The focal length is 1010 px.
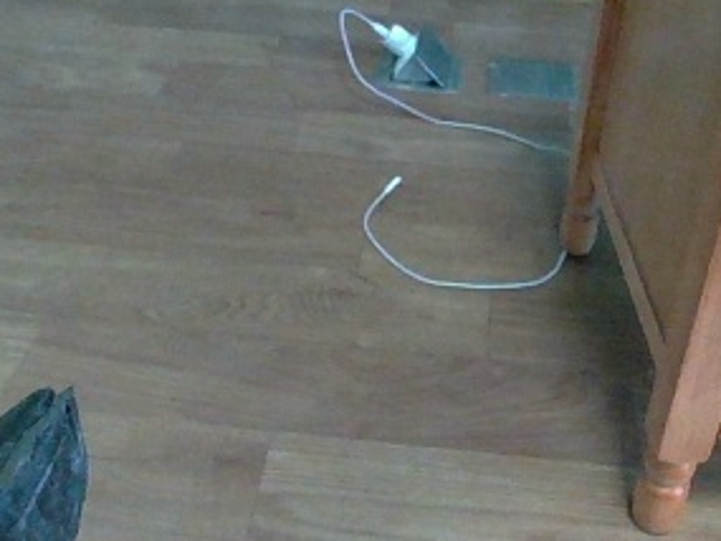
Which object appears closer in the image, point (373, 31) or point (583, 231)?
point (583, 231)

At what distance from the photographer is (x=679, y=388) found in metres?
0.65

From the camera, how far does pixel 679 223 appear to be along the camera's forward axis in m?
0.67

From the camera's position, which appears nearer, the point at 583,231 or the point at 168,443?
the point at 168,443

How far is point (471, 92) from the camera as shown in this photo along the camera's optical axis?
1.34 metres

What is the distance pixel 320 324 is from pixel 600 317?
0.27 m

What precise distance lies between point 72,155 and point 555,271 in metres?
0.57

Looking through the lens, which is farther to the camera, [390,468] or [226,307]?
[226,307]

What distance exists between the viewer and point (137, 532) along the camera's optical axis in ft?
2.49

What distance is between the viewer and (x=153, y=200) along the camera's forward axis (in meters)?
1.10

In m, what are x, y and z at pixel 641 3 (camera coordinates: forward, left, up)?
(0.784, -0.222, 0.211)

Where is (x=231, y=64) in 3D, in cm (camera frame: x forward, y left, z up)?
(138.2, 17.6, 28.4)

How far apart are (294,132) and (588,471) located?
60.1 cm

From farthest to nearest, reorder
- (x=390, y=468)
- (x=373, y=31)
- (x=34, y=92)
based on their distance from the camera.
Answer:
(x=373, y=31) > (x=34, y=92) > (x=390, y=468)

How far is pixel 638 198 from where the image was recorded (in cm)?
80.0

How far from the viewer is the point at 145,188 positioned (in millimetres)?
1128

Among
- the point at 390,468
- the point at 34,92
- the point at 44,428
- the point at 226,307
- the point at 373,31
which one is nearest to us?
the point at 44,428

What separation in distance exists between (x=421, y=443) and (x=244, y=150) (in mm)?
501

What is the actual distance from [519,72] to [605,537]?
0.80m

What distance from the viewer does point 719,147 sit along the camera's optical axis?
1.844ft

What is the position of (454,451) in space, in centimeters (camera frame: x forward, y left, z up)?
(82.8, -7.7, -14.7)

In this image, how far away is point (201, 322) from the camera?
0.95 metres

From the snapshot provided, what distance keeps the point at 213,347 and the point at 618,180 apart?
15.37 inches
